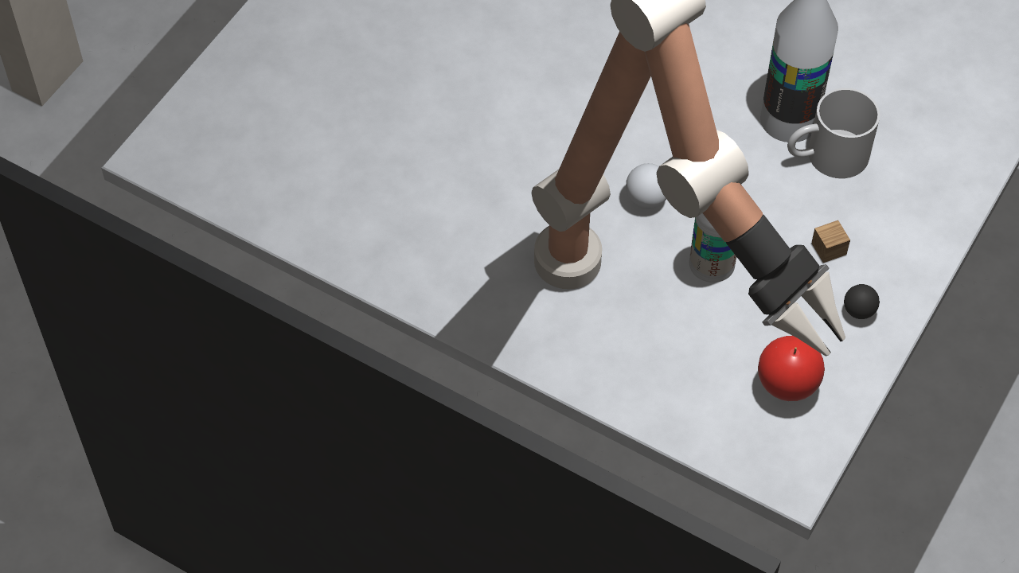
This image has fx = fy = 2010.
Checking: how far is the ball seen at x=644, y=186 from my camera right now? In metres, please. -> 2.50 m.
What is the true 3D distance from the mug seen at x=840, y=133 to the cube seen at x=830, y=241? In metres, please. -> 0.19 m.
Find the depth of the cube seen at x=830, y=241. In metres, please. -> 2.48 m.
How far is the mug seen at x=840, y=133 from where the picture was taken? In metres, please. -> 2.61 m.
